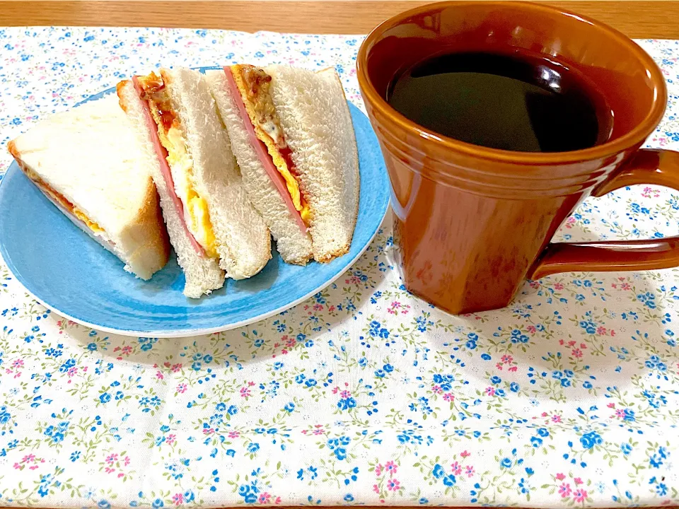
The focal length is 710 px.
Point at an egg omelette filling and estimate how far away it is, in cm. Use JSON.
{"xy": [180, 162], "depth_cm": 34.0}
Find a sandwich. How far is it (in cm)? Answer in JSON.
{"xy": [196, 179], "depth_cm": 33.5}
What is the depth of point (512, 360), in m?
0.301
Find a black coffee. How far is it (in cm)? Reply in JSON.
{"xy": [503, 102], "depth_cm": 28.1}
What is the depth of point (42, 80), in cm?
45.4
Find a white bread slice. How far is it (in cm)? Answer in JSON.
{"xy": [185, 252], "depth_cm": 33.8}
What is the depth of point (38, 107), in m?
0.432
